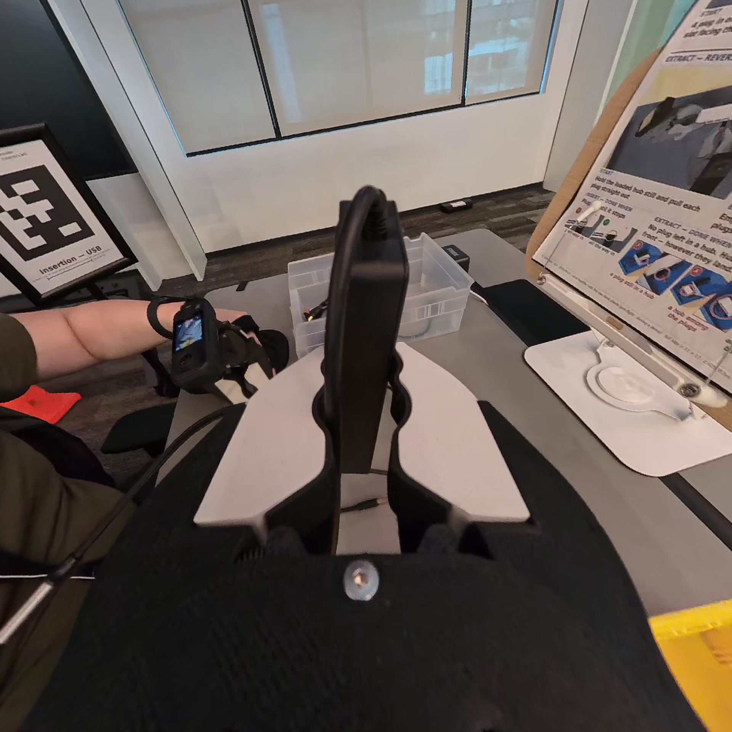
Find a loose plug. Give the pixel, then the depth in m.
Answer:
(368, 503), 0.347 m

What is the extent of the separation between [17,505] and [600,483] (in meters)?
0.629

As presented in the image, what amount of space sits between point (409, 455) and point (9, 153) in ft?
3.284

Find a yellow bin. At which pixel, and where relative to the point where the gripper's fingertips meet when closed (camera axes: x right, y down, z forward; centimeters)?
[697,649], offset (26.1, 22.9, 9.5)

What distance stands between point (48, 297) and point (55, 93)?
29.97 inches

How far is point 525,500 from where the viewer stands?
6.7 cm

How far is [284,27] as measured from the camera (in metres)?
2.026

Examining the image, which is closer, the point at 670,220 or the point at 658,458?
the point at 670,220

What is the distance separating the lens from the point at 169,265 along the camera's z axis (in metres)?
2.502

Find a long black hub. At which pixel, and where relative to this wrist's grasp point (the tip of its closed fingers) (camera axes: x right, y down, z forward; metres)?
(368,317), offset (0.002, -0.009, -0.045)

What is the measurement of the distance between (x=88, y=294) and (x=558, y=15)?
3.659 metres

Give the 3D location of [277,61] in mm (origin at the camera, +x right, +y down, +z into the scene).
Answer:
(-610, -2103, 2121)

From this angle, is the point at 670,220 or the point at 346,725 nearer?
the point at 346,725

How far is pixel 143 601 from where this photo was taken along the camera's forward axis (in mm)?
51

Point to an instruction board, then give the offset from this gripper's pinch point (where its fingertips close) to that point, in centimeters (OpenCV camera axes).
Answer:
(653,198), offset (27.3, -15.1, 14.4)

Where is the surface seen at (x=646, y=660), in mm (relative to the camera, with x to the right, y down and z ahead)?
(41, 43, 45)

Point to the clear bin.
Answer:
[439, 293]

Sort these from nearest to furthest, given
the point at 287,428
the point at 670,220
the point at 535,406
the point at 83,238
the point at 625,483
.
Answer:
the point at 287,428 → the point at 670,220 → the point at 625,483 → the point at 535,406 → the point at 83,238

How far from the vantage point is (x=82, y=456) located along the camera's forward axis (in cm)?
57.1

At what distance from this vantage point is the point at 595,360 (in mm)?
458

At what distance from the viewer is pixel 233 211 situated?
2585 millimetres

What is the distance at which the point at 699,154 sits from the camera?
0.851 ft
